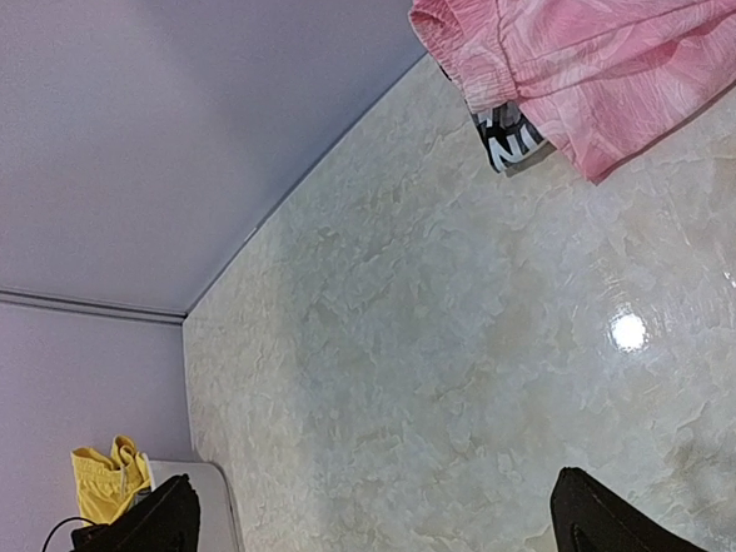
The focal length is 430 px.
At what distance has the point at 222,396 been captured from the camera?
2.410 ft

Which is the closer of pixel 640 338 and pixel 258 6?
pixel 640 338

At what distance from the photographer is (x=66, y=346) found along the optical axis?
31.03 inches

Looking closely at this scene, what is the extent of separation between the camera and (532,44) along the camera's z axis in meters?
0.259

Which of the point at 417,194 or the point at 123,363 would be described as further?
the point at 123,363

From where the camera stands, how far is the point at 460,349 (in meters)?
0.367

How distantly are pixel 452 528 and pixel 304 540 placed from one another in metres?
0.258

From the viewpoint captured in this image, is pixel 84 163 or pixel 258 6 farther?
pixel 84 163

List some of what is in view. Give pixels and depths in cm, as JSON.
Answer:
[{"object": "yellow shorts", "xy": [104, 480], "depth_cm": 63.2}]

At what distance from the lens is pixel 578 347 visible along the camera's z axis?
0.933 ft

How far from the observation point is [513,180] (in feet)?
1.144

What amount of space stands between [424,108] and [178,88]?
0.293 metres

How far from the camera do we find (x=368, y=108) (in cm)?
53.0

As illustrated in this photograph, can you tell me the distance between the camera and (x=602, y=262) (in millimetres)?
279

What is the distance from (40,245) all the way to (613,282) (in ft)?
2.815

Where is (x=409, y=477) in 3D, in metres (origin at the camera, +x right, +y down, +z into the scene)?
(0.041, 0.196, 0.383)

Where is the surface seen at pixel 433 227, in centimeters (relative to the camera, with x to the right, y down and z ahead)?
(6.4, -4.8, 41.2)

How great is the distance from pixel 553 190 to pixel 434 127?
0.535ft
